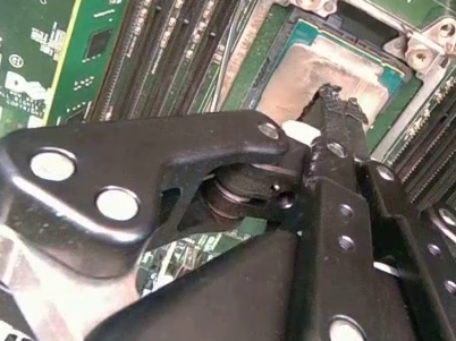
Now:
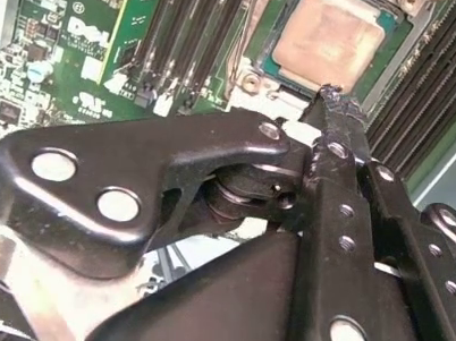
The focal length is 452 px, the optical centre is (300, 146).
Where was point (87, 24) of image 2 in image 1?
[29, 80]
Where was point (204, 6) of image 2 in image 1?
[168, 60]
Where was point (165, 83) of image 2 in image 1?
hidden
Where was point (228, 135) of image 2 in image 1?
on the gripper
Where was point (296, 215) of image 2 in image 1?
on the gripper
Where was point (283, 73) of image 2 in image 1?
hidden
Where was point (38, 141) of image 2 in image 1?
on the gripper
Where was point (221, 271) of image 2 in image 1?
on the gripper
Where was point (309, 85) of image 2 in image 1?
hidden
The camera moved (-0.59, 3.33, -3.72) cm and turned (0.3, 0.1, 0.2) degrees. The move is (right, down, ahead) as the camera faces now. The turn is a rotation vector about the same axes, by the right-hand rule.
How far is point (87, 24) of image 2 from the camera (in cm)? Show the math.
In image 1: (29, 80)
Lens distortion: small
With the camera's turn undone = (29, 80) rotated by (-0.3, -0.1, -0.2) degrees = (28, 83)
Shift in x = 28 - 87 = -59 px
Pixels from centre = 28 - 300 = -272 px
Depth = (focal length * move right - pixels from centre * move ahead) / shift = (452 * (-0.59) - (-272) * (-3.72)) / (-59) = (-266.68 - 1011.84) / (-59) = -1278.52 / (-59) = 21.7 cm
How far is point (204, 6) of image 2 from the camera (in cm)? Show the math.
In image 1: (168, 60)
Lens distortion: small
With the camera's turn undone = (168, 60) rotated by (-0.3, -0.1, -0.2) degrees = (167, 63)
Shift in y = 63 - 6 = 57 px
Pixels from centre = 63 - 146 = -83 px
Depth = (focal length * move down - pixels from centre * move ahead) / shift = (452 * 3.33 - (-83) * (-3.72)) / 57 = (1505.16 - 308.76) / 57 = 1196.4 / 57 = 21.0 cm
